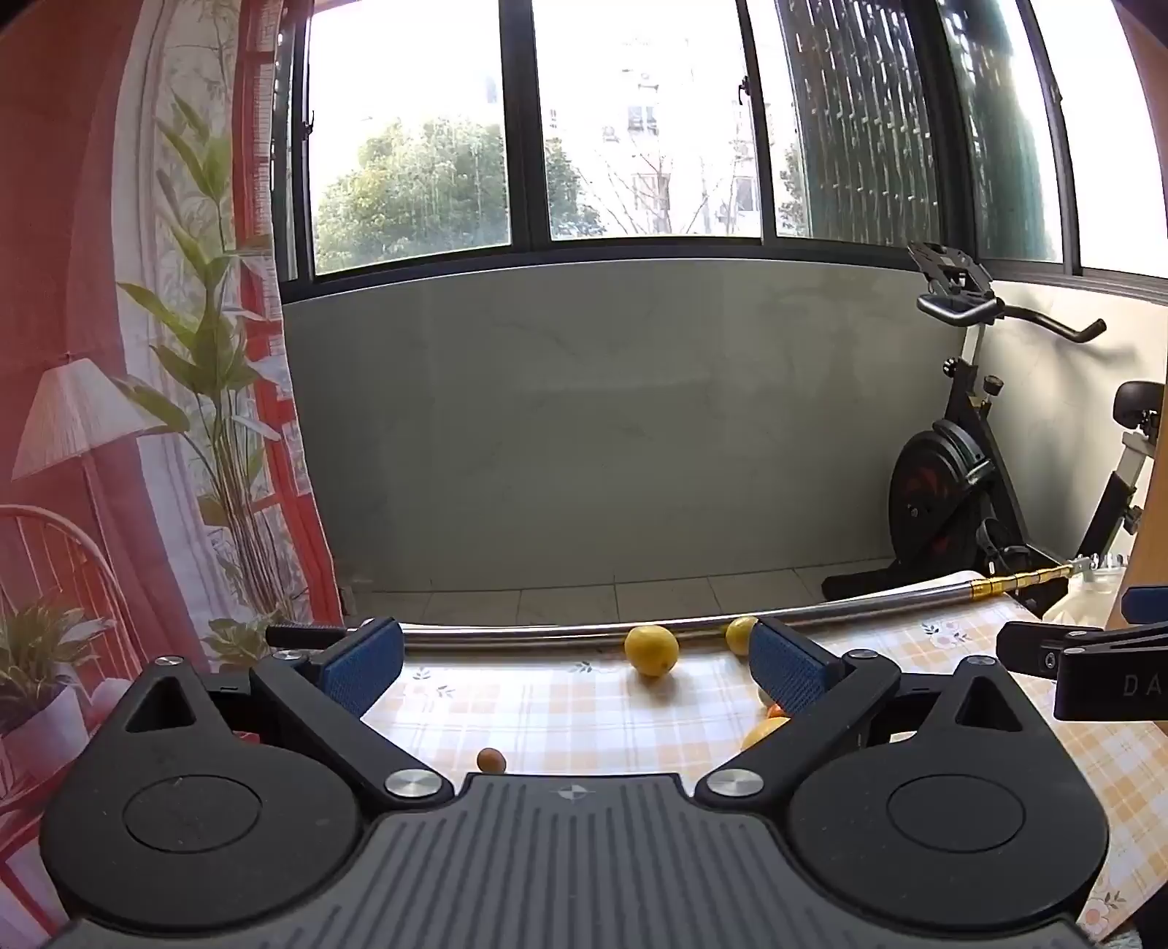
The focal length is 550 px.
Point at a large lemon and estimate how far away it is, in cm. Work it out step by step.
Location: (650, 647)
Opposite edges: (624, 650), (679, 650)
Span in the image = 679 - 624 = 55 px
Physical span: about 5.9 cm
Depth = focal length * physical span / span in the image = 550 * 5.9 / 55 = 59.0 cm
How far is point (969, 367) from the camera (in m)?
1.078
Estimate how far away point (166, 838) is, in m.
0.039
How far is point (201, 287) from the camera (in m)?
0.688
